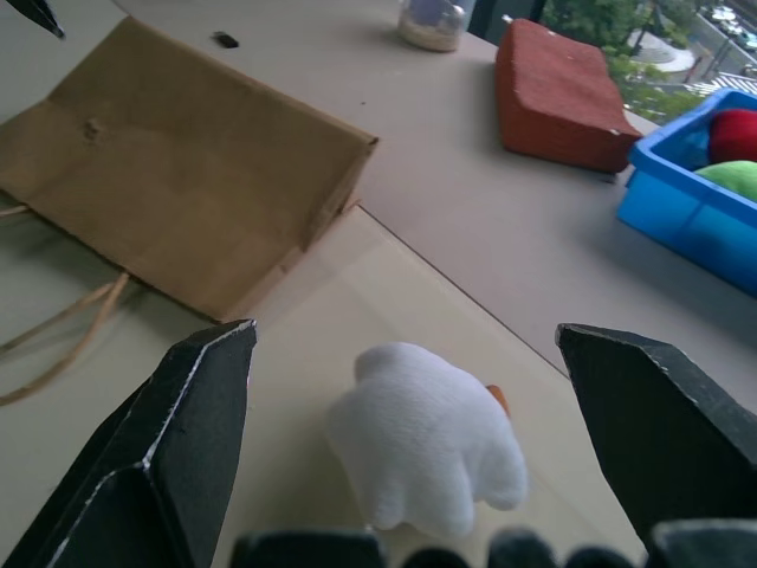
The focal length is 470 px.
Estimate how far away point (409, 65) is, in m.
0.519
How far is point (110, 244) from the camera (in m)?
0.247
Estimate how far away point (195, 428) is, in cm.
6.8
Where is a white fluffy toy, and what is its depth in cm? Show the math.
Pixel: (424, 443)
Edge pixels: (382, 346), (469, 532)
Span in the image = √((469 - 382)² + (532 - 346)²) = 205 px
Physical span ≈ 7.4 cm
Depth = focal length · physical span / span in the image = 470 · 7.4 / 205 = 17.0 cm
